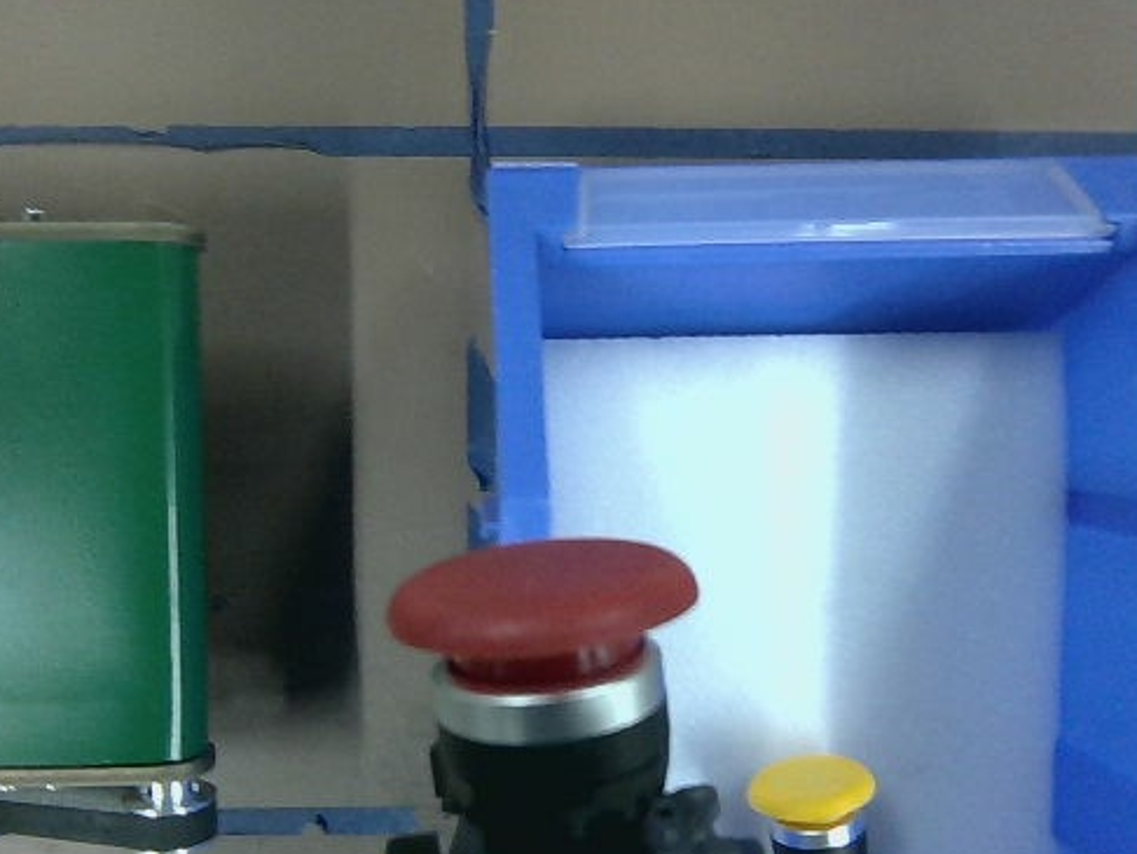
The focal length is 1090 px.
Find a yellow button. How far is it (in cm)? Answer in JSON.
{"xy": [812, 791], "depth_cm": 33.6}
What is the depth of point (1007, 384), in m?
0.351
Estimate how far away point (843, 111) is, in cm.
37.3
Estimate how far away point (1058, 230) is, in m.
0.312
